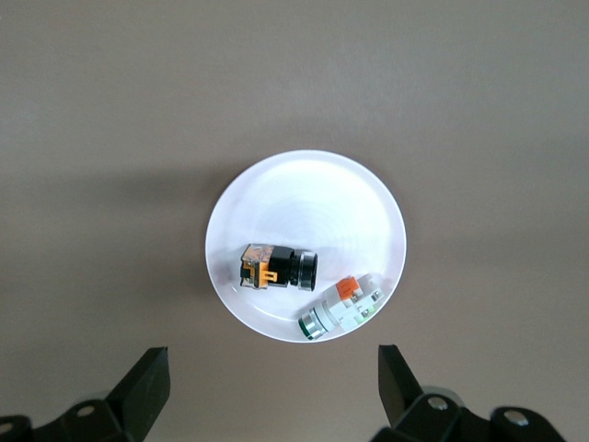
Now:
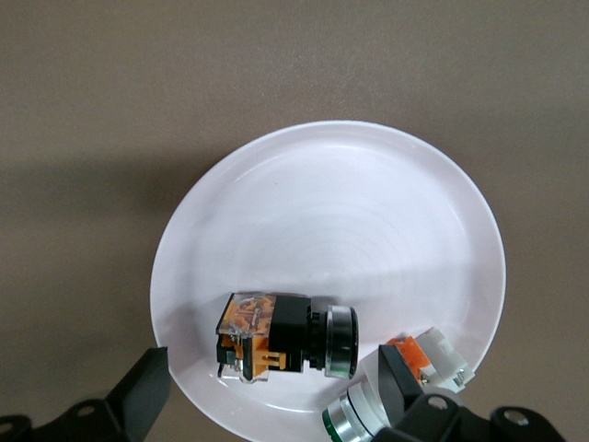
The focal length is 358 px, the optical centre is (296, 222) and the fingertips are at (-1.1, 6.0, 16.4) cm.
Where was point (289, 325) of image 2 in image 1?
[279, 258]
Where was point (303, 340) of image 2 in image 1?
[287, 266]
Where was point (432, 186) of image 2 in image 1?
[366, 189]
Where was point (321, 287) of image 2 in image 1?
[301, 244]
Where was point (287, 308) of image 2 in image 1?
[279, 250]
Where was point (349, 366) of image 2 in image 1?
[310, 283]
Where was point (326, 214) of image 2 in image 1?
[305, 200]
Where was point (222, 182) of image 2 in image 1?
[247, 180]
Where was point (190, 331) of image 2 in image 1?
[225, 265]
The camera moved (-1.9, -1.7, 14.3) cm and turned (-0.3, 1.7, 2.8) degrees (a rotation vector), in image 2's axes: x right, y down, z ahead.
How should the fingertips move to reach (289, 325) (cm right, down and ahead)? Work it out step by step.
Match in image 1: (279, 258)
Lens distortion: small
Without the rotation = (279, 258) rotated by (0.3, -1.7, -2.8) degrees = (270, 257)
Disparity in y = 257 − 325 = -68 px
Pixels from centre = 257 − 222 = 35 px
Depth = (focal length × move down − pixels from centre × move ahead) ÷ disparity = (358 × (-1.7) − 35 × 14.3) ÷ (-68) = (-608.6 − 500.5) ÷ (-68) = -1109.1 ÷ (-68) = 16.3 cm
Right of the camera = (x − centre x) × depth ÷ focal length = (289 − 296) × 16.3 ÷ 358 = -0.3 cm
Down from the camera = (y − centre y) × depth ÷ focal length = (325 − 222) × 16.3 ÷ 358 = 4.7 cm
From the fingertips = (right, down, depth) − fingertips = (-0.3, 4.7, 16.3) − (-1.1, 6.0, 16.4) = (0.8, -1.3, -0.1) cm
If I closed now, would that point be between the fingertips? maybe
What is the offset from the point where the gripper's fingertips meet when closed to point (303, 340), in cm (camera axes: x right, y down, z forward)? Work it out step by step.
Match in image 1: (287, 266)
Lens distortion: small
Without the rotation = (287, 266) rotated by (0.3, -1.7, -2.8) degrees = (278, 265)
Disparity in y = 265 − 340 = -75 px
Pixels from centre = 265 − 222 = 43 px
Depth = (focal length × move down − pixels from centre × move ahead) ÷ disparity = (358 × (-1.7) − 43 × 14.3) ÷ (-75) = (-608.6 − 614.9) ÷ (-75) = -1223.5 ÷ (-75) = 16.3 cm
Right of the camera = (x − centre x) × depth ÷ focal length = (303 − 296) × 16.3 ÷ 358 = 0.3 cm
Down from the camera = (y − centre y) × depth ÷ focal length = (340 − 222) × 16.3 ÷ 358 = 5.4 cm
From the fingertips = (right, down, depth) − fingertips = (0.3, 5.4, 16.3) − (-1.1, 6.0, 16.4) = (1.4, -0.6, -0.1) cm
If I closed now, would that point be between the fingertips? yes
